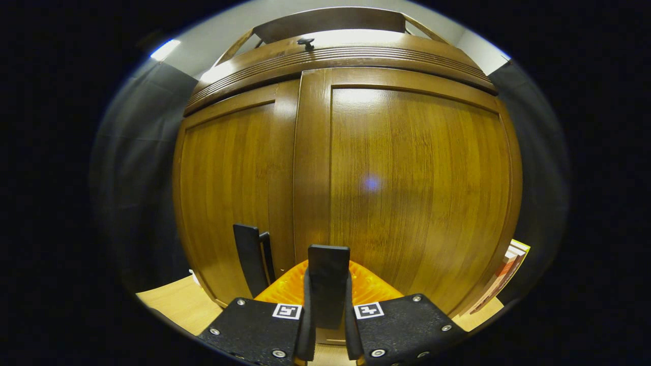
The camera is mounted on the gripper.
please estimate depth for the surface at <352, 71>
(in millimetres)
136
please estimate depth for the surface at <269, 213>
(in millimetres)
181
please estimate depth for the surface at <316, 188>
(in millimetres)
157
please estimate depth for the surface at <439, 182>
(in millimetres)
130
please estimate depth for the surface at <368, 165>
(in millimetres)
146
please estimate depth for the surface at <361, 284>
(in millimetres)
91
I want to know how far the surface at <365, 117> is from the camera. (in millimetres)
143
